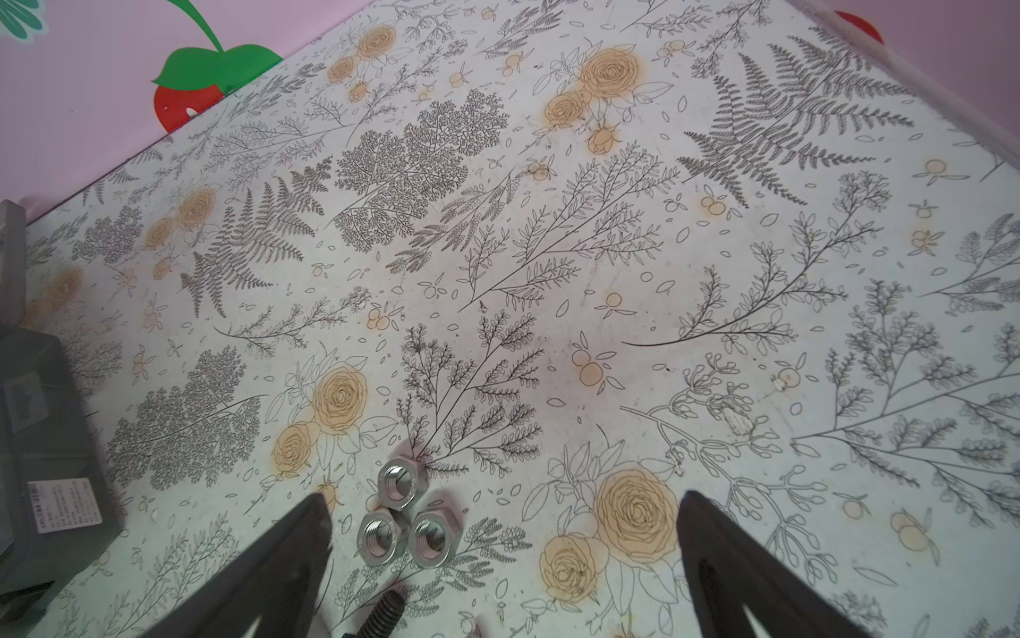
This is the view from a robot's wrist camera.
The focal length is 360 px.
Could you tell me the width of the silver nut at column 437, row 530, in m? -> Roughly 0.026 m
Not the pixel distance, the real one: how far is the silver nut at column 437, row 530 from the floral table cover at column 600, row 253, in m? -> Roughly 0.174 m
